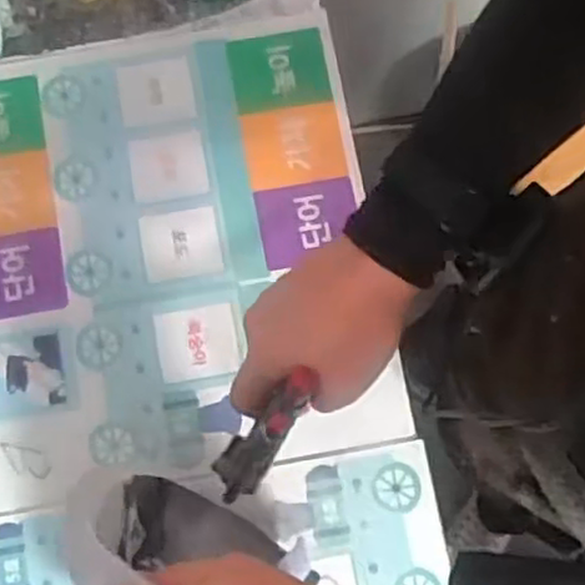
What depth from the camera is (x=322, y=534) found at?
660 millimetres

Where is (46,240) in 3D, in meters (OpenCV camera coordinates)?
(-0.214, -0.045, 0.692)

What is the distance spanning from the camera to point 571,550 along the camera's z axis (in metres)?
0.674

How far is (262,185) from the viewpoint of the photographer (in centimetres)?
70.8

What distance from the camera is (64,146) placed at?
0.703 m

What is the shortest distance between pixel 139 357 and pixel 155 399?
0.038 metres

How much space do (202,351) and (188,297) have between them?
0.156 feet

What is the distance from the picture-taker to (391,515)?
2.170ft

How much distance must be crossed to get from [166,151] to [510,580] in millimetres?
477

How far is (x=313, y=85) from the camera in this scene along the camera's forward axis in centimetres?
72.1

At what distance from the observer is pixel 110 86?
710mm

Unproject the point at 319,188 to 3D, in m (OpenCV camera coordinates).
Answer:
(0.024, -0.091, 0.708)

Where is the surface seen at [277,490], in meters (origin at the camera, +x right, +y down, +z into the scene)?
(-0.013, 0.162, 0.660)

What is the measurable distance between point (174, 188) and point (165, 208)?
2.0cm

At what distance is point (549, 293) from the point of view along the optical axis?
1.684 feet

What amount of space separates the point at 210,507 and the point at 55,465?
0.134 m

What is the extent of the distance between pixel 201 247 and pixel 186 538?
0.240 m

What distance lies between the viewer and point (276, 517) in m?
0.656
